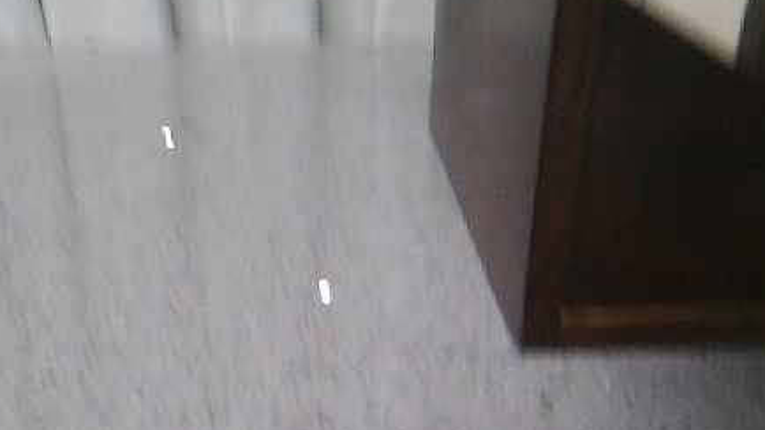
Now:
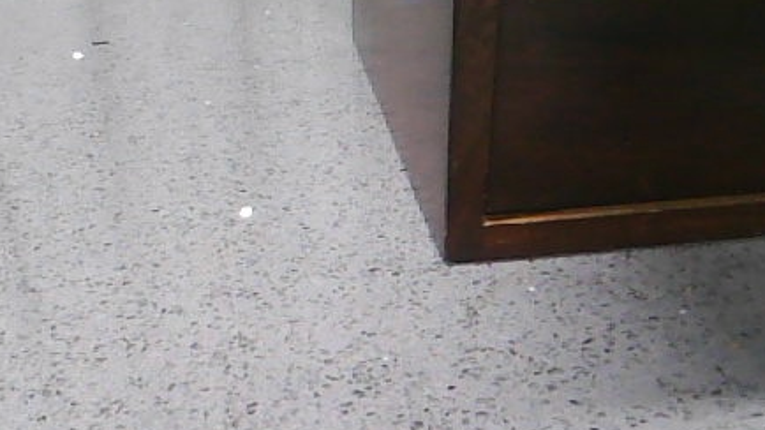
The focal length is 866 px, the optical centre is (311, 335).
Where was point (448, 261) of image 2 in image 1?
[523, 351]
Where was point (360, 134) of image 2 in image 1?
[435, 223]
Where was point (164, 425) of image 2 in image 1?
out of view
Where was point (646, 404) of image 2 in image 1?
out of view
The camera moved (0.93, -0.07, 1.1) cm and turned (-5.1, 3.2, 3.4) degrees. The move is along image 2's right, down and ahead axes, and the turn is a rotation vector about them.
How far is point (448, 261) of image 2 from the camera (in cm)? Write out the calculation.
Same point in image 1: (523, 351)
Lens distortion: small
Without the rotation = (523, 351) rotated by (5.1, -3.2, -3.4) degrees = (471, 263)
Parallax in x = 471 − 448 = 23 px
Pixels from centre = 471 − 311 = 160 px
Depth = (focal length × move right − pixels from centre × move ahead) / parallax = (866 × 0.93 − 160 × 1.1) / 23 = (805.38 − 176) / 23 = 629.38 / 23 = 27.4 cm
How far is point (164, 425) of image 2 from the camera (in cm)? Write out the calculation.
Same point in image 1: out of view, so can't triangulate
Estimated depth ≈ 22.6 cm
